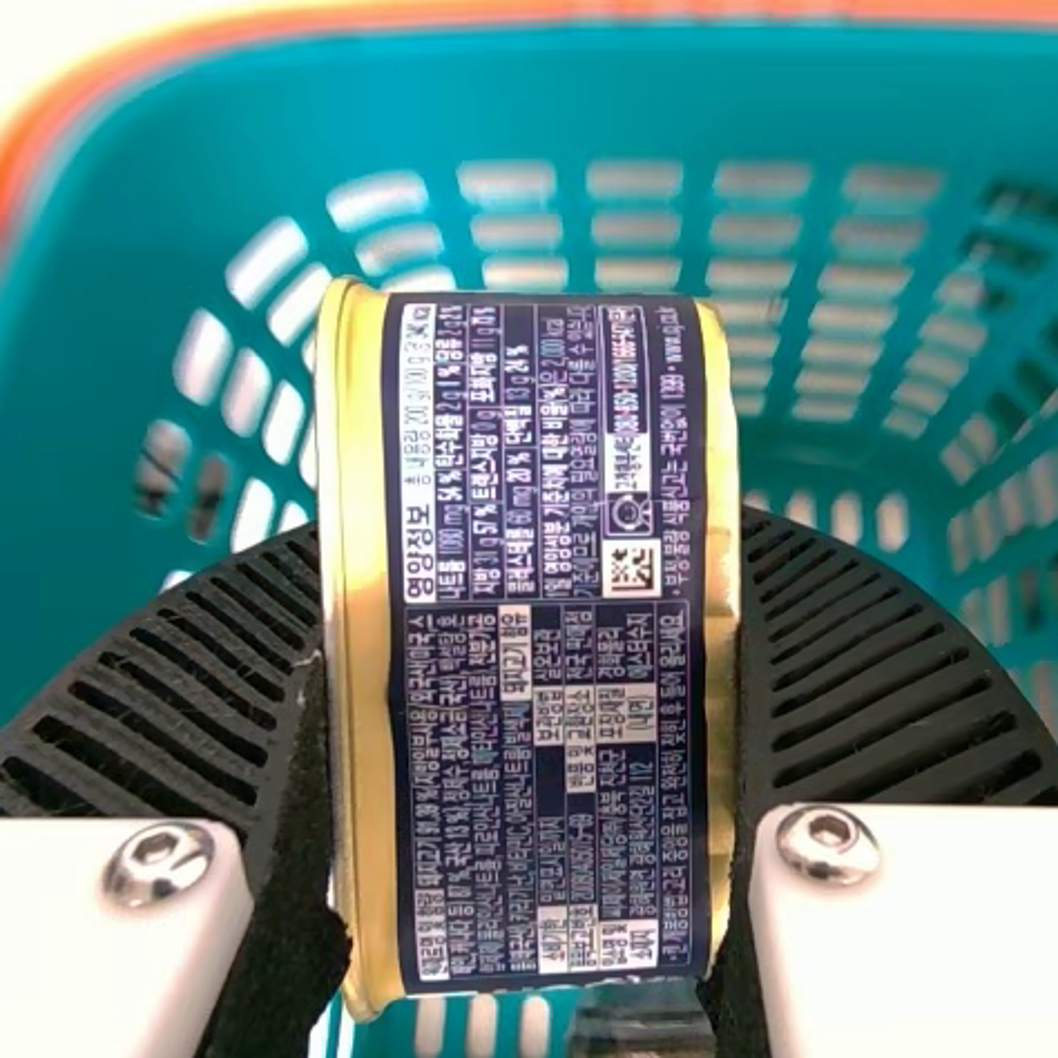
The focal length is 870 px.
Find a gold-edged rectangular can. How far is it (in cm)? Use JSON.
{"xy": [456, 400], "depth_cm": 10.3}
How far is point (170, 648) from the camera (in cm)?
9.7
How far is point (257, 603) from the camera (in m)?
0.106
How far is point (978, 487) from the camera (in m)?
0.304
